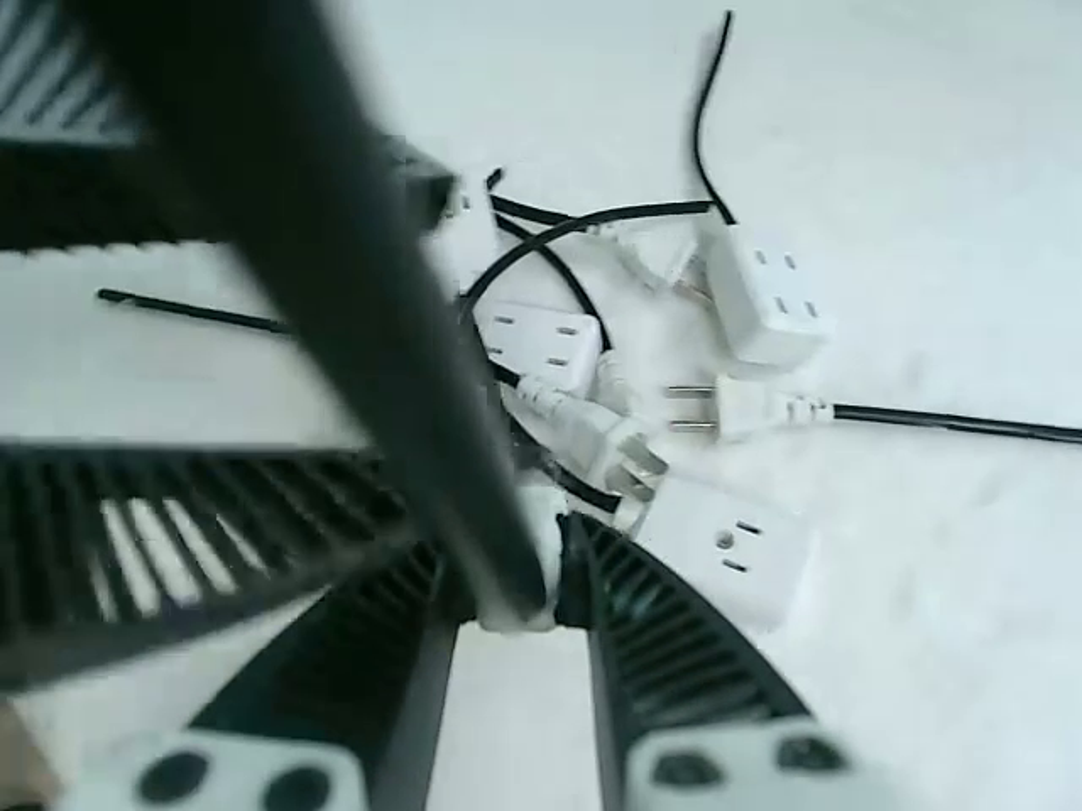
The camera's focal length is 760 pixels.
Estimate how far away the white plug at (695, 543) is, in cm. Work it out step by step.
Physical size ≈ 4.5 cm
Edge pixels: (639, 522), (799, 582)
Size in the image = √((799 − 639)² + (582 − 522)²) = 171 px
Distance from the camera = focal length × physical size / size in the image = 760 × 4.5 / 171 = 20.0 cm
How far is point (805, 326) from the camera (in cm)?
24.0
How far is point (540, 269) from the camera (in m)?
0.274
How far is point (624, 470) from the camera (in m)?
0.225
